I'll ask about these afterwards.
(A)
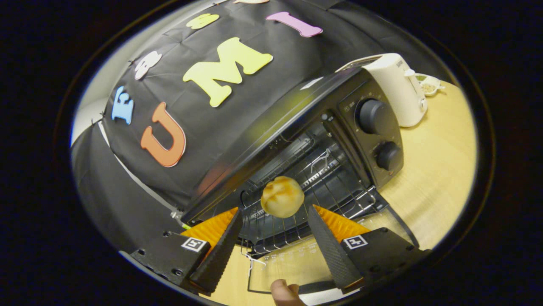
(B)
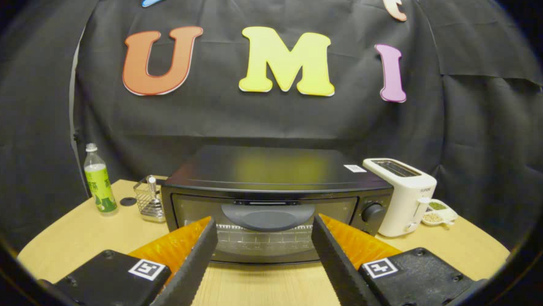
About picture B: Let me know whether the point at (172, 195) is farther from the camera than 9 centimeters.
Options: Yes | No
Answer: Yes
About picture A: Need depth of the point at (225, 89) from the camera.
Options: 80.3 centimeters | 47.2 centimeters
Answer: 47.2 centimeters
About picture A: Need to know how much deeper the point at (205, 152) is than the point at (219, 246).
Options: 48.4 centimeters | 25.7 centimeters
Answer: 48.4 centimeters
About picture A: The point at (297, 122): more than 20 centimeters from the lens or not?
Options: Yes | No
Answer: No
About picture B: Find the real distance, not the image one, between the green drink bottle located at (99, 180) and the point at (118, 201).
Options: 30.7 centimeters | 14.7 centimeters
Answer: 14.7 centimeters
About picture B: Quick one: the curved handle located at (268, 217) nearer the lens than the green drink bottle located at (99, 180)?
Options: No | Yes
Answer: Yes
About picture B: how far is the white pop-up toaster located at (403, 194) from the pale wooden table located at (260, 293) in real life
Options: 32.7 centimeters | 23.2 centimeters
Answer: 32.7 centimeters
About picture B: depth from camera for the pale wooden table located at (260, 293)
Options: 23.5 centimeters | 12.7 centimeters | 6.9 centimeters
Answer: 23.5 centimeters
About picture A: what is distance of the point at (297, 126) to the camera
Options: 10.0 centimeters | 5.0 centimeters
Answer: 10.0 centimeters
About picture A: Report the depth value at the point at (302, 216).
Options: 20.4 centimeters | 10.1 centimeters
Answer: 20.4 centimeters
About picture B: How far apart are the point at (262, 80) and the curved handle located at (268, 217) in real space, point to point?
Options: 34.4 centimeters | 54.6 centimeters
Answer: 54.6 centimeters
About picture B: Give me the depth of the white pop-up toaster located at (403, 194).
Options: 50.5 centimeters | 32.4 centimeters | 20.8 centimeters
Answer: 32.4 centimeters
